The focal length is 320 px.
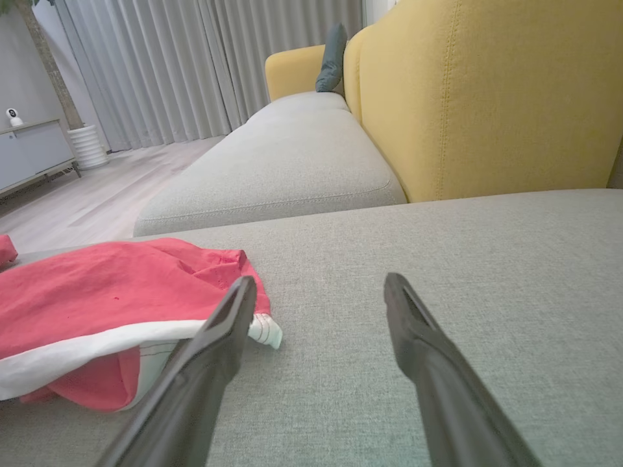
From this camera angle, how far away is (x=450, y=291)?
0.236 meters

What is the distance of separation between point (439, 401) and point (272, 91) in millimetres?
3000

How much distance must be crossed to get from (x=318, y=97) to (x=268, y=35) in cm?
179.4

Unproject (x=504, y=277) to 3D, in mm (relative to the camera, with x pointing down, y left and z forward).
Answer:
(34, -150, 243)

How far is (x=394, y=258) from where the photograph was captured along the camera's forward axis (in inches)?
11.20

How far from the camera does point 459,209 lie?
376mm

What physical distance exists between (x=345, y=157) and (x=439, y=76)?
0.280 m

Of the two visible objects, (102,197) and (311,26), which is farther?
(311,26)

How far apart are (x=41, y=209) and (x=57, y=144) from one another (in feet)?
2.810

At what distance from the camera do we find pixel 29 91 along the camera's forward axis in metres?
2.823

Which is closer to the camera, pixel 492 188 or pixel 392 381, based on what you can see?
pixel 392 381

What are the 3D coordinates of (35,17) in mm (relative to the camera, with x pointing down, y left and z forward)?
(-1897, 2413, 2825)

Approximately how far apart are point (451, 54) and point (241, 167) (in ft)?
1.517

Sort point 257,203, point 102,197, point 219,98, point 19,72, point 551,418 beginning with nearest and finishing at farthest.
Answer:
point 551,418
point 257,203
point 102,197
point 19,72
point 219,98

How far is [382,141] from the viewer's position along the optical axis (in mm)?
883

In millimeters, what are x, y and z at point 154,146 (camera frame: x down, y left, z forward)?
(-994, 1815, 3780)

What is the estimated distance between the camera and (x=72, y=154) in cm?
283.2

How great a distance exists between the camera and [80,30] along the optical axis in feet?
10.979

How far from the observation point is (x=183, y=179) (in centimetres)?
75.7

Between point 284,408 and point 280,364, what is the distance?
0.030 metres

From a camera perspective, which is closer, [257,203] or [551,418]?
[551,418]

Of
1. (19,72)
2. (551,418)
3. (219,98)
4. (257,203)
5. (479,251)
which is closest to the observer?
(551,418)

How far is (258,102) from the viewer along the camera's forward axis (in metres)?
3.655
